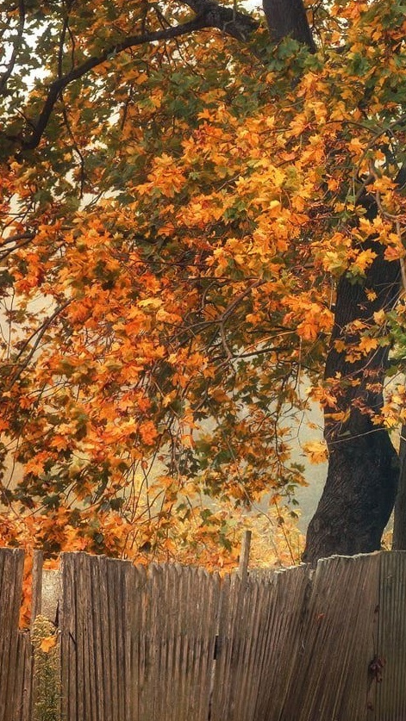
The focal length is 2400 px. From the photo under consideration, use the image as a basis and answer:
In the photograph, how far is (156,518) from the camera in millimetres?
17030

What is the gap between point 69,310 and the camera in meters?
17.4

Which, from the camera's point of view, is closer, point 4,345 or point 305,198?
point 305,198

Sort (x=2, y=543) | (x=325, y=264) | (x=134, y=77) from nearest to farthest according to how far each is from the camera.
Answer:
(x=325, y=264) → (x=2, y=543) → (x=134, y=77)

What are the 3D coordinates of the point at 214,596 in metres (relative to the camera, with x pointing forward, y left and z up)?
(15.63, -0.07, -1.54)

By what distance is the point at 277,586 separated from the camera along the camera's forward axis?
17073 millimetres

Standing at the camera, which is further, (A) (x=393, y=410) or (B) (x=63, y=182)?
(B) (x=63, y=182)

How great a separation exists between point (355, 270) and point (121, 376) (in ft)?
5.84

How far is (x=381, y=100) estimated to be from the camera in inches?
739

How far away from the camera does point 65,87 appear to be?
23.2 metres

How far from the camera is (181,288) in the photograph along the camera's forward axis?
18.9 metres

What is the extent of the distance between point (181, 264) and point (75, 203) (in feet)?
4.22

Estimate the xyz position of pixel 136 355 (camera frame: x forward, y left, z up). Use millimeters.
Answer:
(16876, 466, 36)

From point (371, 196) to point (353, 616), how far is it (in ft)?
11.6

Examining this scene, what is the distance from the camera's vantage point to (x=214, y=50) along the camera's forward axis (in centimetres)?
2510

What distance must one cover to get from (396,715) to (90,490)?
5.93 m

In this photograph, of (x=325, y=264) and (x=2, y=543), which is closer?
(x=325, y=264)

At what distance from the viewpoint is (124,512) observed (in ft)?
56.4

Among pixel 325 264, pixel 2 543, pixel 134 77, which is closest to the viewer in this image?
pixel 325 264

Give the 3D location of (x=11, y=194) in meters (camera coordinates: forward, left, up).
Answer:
(19.83, 1.58, 1.37)

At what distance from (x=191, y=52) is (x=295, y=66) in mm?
6795

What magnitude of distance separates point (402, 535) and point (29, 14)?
24.4 feet

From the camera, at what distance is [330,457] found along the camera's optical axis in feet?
76.7
